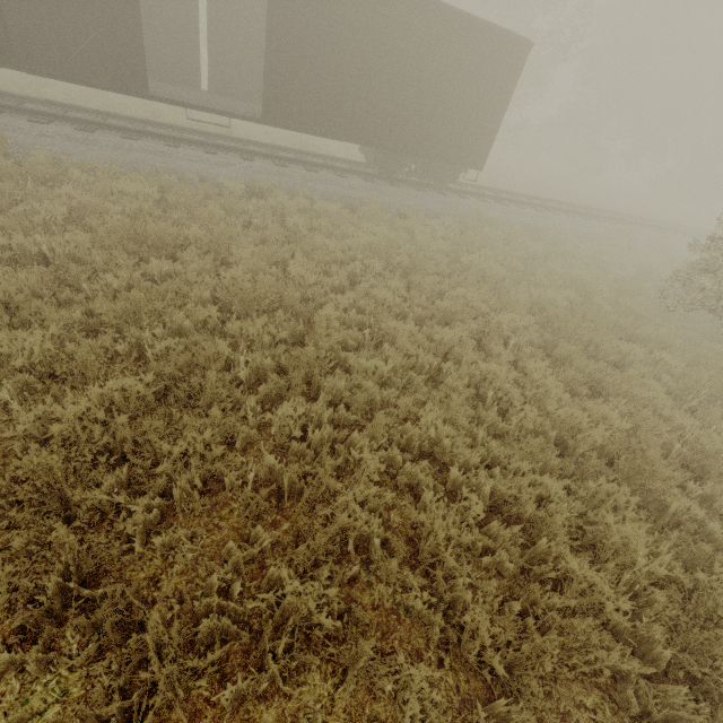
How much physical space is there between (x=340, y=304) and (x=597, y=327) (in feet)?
18.4

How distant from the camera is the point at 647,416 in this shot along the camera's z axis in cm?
603

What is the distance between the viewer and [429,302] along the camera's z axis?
738 centimetres

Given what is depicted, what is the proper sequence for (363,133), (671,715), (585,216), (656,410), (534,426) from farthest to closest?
(585,216), (363,133), (656,410), (534,426), (671,715)

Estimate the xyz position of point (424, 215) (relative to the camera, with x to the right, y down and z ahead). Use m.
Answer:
(2.05, -4.78, 11.81)

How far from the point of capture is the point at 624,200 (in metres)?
29.6

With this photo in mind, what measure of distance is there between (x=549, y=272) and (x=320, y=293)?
7.78 meters

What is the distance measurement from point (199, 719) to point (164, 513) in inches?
61.5

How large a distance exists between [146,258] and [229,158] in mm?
6200

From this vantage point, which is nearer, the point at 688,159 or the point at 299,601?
the point at 299,601

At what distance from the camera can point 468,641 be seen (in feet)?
9.73

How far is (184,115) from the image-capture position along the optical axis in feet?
48.6

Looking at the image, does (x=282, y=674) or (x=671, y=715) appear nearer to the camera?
(x=282, y=674)

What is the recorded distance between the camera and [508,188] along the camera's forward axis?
20.7 metres

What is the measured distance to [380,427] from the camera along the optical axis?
478 centimetres

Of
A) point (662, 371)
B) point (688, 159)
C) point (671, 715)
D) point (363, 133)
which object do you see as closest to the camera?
point (671, 715)

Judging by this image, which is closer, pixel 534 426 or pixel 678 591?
pixel 678 591

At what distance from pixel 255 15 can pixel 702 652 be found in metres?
16.8

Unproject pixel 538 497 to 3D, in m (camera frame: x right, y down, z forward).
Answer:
(2.13, 1.64, 4.36)

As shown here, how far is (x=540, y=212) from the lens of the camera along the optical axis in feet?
52.2

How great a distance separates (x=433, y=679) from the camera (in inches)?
114

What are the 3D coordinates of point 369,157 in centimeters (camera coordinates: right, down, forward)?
(30, -732, 1297)

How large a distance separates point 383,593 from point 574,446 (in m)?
3.49
